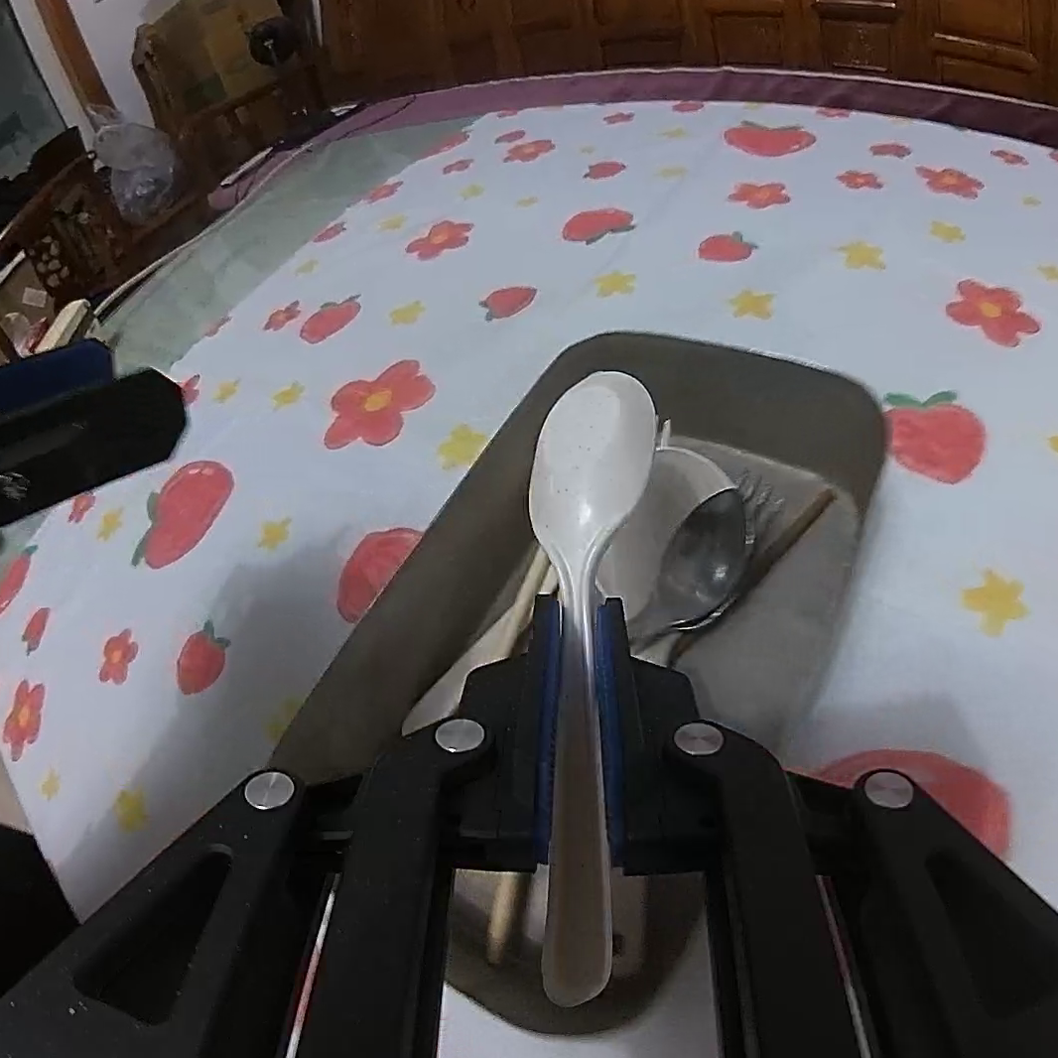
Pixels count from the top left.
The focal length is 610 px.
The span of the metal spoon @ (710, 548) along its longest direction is 2.0 inches.
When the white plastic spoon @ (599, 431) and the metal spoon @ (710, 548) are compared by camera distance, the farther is the metal spoon.
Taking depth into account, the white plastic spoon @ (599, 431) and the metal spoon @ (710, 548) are 2.7 inches apart.
